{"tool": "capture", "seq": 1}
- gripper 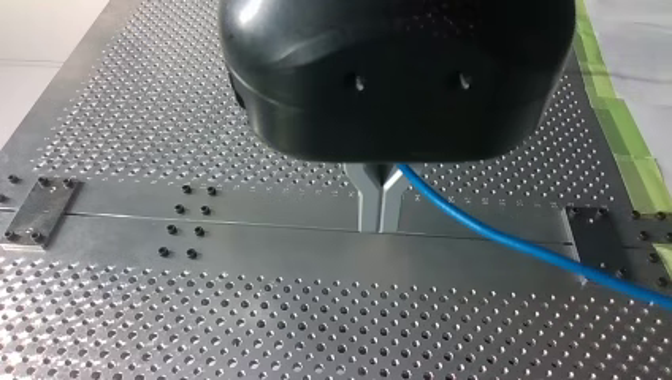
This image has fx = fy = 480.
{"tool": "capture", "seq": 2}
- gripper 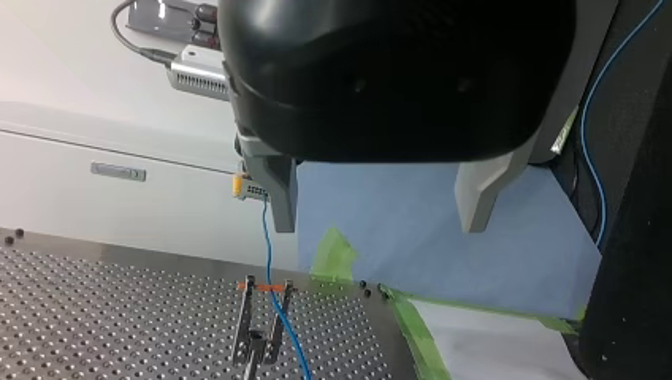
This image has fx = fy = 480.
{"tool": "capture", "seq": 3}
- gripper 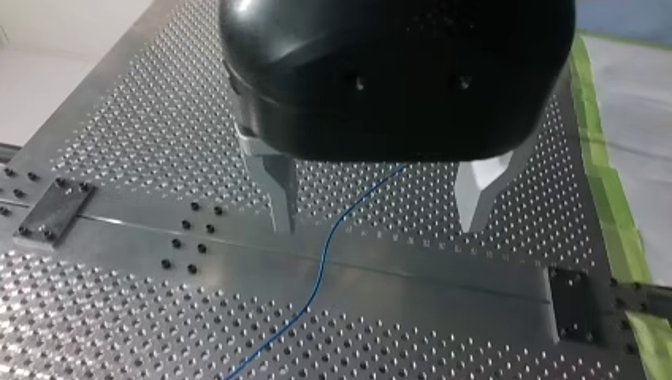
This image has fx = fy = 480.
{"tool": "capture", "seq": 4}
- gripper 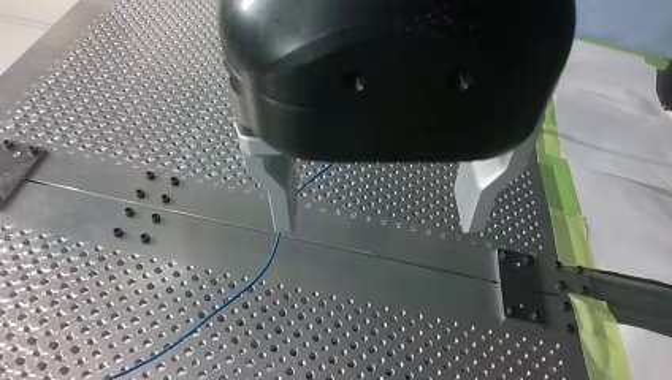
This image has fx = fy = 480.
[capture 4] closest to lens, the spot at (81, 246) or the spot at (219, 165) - the spot at (81, 246)
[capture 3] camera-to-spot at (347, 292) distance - 21.6 inches
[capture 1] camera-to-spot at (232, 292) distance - 19.3 inches
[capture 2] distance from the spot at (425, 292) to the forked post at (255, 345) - 25.2 inches
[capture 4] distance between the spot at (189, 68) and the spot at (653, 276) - 28.6 inches
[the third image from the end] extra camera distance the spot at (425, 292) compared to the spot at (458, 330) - 8.8 inches
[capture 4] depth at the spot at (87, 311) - 18.7 inches
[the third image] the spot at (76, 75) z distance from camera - 73.2 inches
